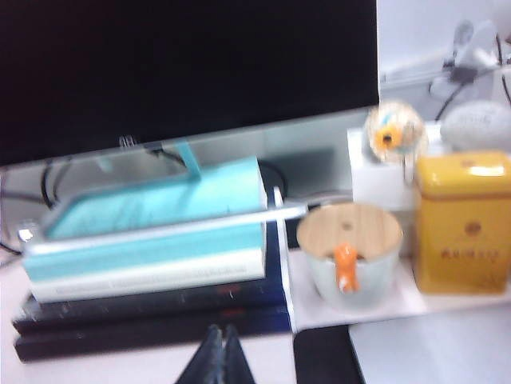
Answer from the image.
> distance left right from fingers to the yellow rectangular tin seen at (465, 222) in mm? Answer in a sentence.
Compared with the fingertips, the yellow rectangular tin sits off to the side by 193 mm to the right.
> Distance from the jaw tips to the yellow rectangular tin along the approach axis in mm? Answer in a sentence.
The approach depth from the fingertips to the yellow rectangular tin is about 214 mm.
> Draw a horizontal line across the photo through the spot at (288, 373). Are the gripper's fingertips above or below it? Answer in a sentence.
In the photo, the gripper's fingertips are above the spot at (288, 373).
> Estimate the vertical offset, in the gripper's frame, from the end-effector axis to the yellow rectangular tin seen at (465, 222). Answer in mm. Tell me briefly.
It's 119 mm down in the gripper's frame.
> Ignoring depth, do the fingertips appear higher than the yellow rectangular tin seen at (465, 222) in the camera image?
No.
